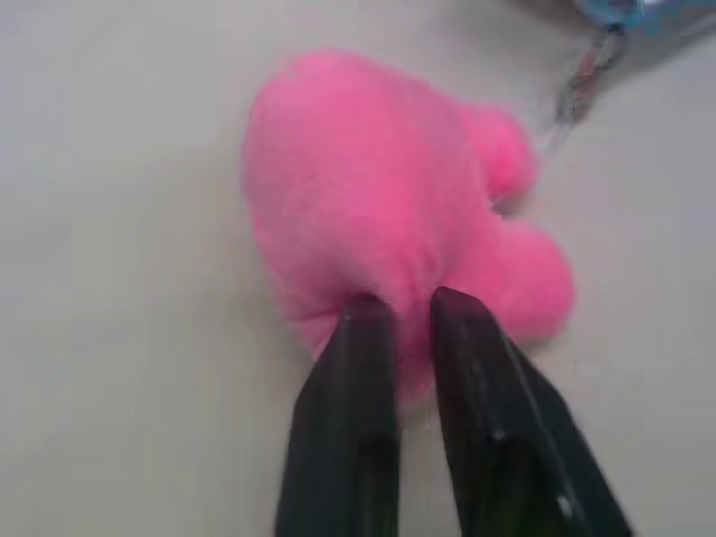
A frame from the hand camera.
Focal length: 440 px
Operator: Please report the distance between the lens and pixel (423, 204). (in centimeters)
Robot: From the lens, pixel (423, 204) is about 9.1 centimeters away.
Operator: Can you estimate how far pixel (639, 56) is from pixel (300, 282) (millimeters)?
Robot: A straight line from pixel (300, 282) to pixel (639, 56) would be 151 millimeters long.
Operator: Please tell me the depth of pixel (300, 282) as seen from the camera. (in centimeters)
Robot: Pixel (300, 282) has a depth from the camera of 9.8 centimeters.
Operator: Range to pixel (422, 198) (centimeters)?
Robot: Pixel (422, 198) has a depth from the camera of 9.2 centimeters.
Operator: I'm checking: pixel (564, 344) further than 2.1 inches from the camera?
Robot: Yep
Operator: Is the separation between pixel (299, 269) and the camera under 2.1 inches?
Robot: Nope
